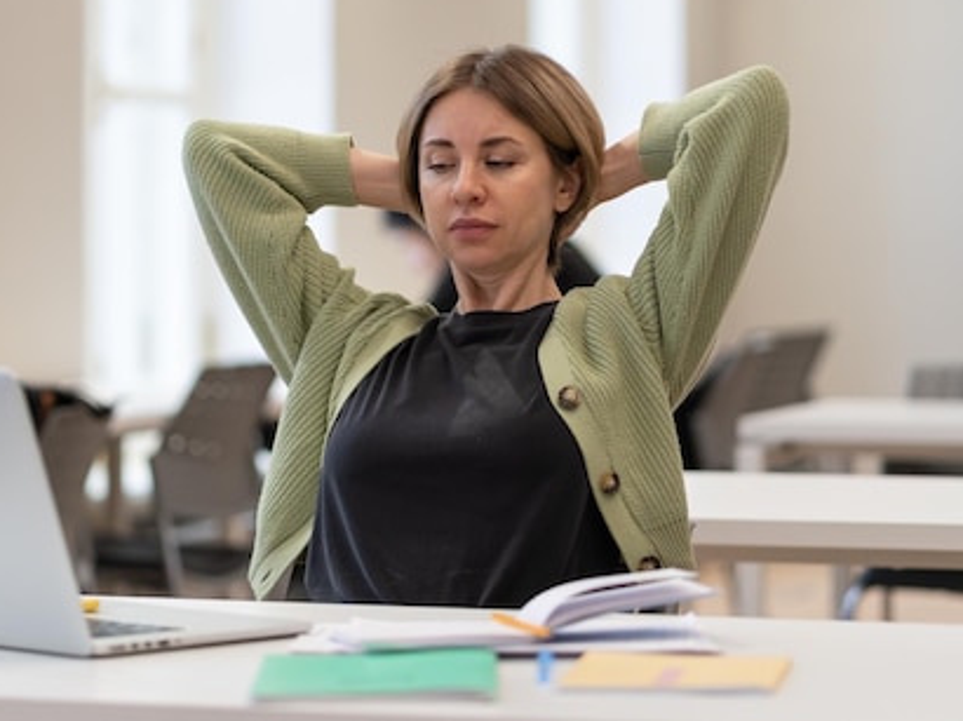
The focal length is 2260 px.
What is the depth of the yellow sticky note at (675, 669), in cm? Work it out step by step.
Edges: (564, 671), (788, 674)
Actual size ~ 16.6 cm
Size in the image = sqrt((788 - 564)**2 + (674 - 671)**2) = 224 px
Distance from the camera = focal length * actual size / size in the image = 2260 * 16.6 / 224 = 167.5 cm
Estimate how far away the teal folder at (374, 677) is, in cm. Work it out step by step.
Edges: (254, 677), (499, 674)
Actual size ~ 17.9 cm
Size in the image = sqrt((499 - 254)**2 + (677 - 674)**2) = 245 px
Distance from the camera = focal length * actual size / size in the image = 2260 * 17.9 / 245 = 165.1 cm
